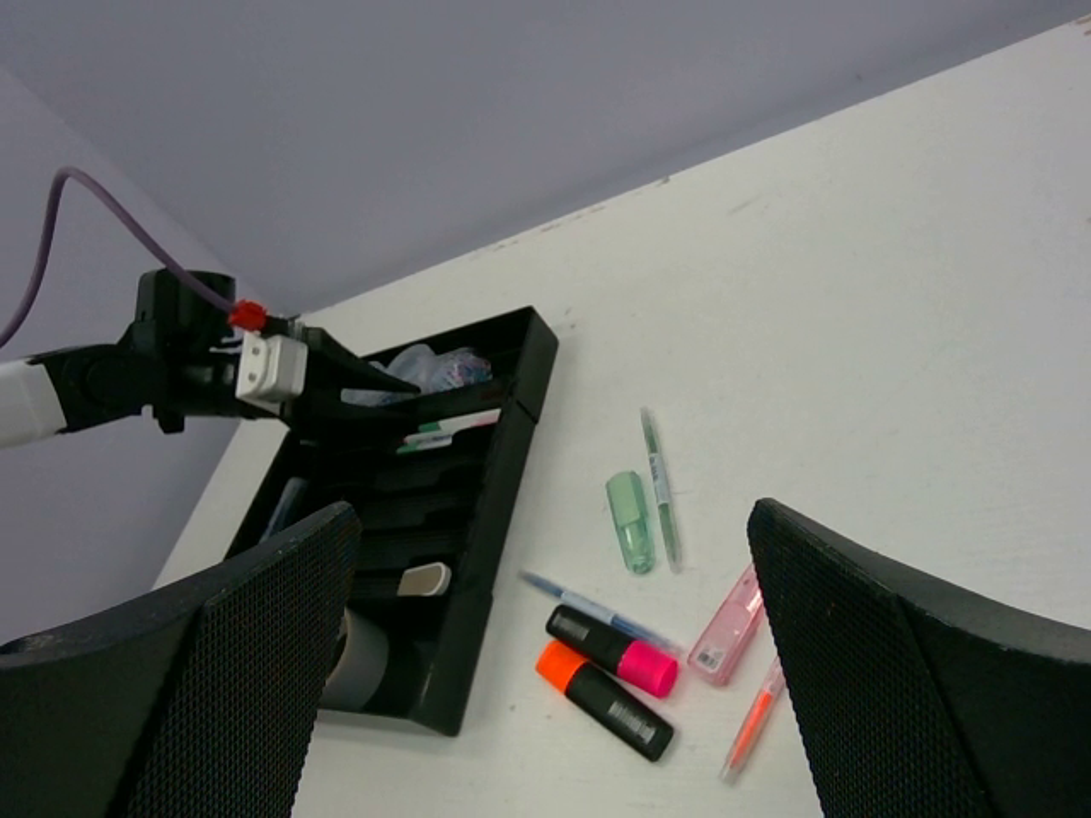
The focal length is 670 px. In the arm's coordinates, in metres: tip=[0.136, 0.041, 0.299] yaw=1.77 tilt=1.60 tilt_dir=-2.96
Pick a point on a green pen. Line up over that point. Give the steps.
Green pen: pixel (657, 464)
Where the gripper would land: (858, 783)
Gap right in the image ~ -0.086 m
Gap up in the image ~ 0.236 m
Image right, in the arm's axes = (cos(yaw), sin(yaw)) = (cos(1.77), sin(1.77)) = (-0.198, 0.980)
Image up, in the arm's axes = (-sin(yaw), cos(yaw)) = (-0.980, -0.198)
Move = gap right * image right + gap up * image up = -0.086 * (-0.198, 0.980) + 0.236 * (-0.980, -0.198) = (-0.214, -0.131) m
Target = tip + move = (0.136, 0.041) + (-0.214, -0.131) = (-0.078, -0.090) m
Length of the move = sqrt((-0.214)**2 + (-0.131)**2) = 0.251 m
Lined up already (within 0.02 m)? 0.251 >= 0.02, so no
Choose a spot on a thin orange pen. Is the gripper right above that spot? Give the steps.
Thin orange pen: pixel (744, 742)
Where the gripper would land: (858, 783)
Gap right in the image ~ -0.054 m
Gap up in the image ~ 0.026 m
Image right, in the arm's axes = (cos(yaw), sin(yaw)) = (cos(1.77), sin(1.77)) = (-0.198, 0.980)
Image up, in the arm's axes = (-sin(yaw), cos(yaw)) = (-0.980, -0.198)
Move = gap right * image right + gap up * image up = -0.054 * (-0.198, 0.980) + 0.026 * (-0.980, -0.198) = (-0.015, -0.058) m
Target = tip + move = (0.136, 0.041) + (-0.015, -0.058) = (0.121, -0.017) m
Length of the move = sqrt((-0.015)**2 + (-0.058)**2) = 0.060 m
Lined up (within 0.02 m)? 0.060 >= 0.02, so no
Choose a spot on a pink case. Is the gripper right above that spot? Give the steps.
Pink case: pixel (718, 651)
Where the gripper would land: (858, 783)
Gap right in the image ~ -0.058 m
Gap up in the image ~ 0.076 m
Image right, in the arm's axes = (cos(yaw), sin(yaw)) = (cos(1.77), sin(1.77)) = (-0.198, 0.980)
Image up, in the arm's axes = (-sin(yaw), cos(yaw)) = (-0.980, -0.198)
Move = gap right * image right + gap up * image up = -0.058 * (-0.198, 0.980) + 0.076 * (-0.980, -0.198) = (-0.063, -0.072) m
Target = tip + move = (0.136, 0.041) + (-0.063, -0.072) = (0.073, -0.031) m
Length of the move = sqrt((-0.063)**2 + (-0.072)**2) = 0.096 m
Lined up (within 0.02 m)? 0.096 >= 0.02, so no
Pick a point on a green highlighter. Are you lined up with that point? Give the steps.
Green highlighter: pixel (623, 486)
Where the gripper would land: (858, 783)
Gap right in the image ~ -0.113 m
Gap up in the image ~ 0.220 m
Image right, in the arm's axes = (cos(yaw), sin(yaw)) = (cos(1.77), sin(1.77)) = (-0.198, 0.980)
Image up, in the arm's axes = (-sin(yaw), cos(yaw)) = (-0.980, -0.198)
Move = gap right * image right + gap up * image up = -0.113 * (-0.198, 0.980) + 0.220 * (-0.980, -0.198) = (-0.193, -0.154) m
Target = tip + move = (0.136, 0.041) + (-0.193, -0.154) = (-0.057, -0.113) m
Length of the move = sqrt((-0.193)**2 + (-0.154)**2) = 0.247 m
Lined up (within 0.02 m)? 0.247 >= 0.02, so no
